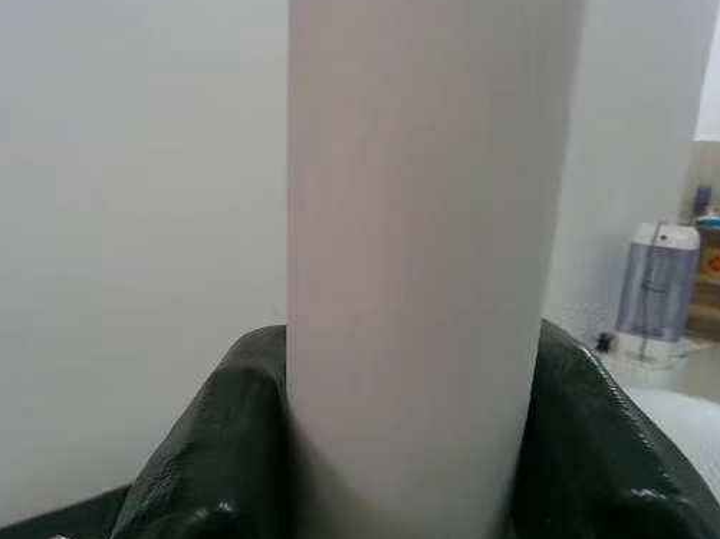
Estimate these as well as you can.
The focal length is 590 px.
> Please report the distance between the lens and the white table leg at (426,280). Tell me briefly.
59 mm from the camera.
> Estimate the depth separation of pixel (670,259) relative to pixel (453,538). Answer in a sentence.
Depth difference is 1008 mm.
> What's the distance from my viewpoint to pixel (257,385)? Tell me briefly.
Depth: 69 mm.
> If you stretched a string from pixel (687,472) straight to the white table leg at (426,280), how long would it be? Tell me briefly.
About 33 mm.
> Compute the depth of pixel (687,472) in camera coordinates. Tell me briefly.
Somewhere near 59 mm.
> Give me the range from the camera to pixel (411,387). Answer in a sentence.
It's 61 mm away.
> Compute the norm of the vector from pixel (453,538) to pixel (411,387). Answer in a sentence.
That's roughly 21 mm.
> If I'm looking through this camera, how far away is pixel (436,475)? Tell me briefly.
Roughly 64 mm.
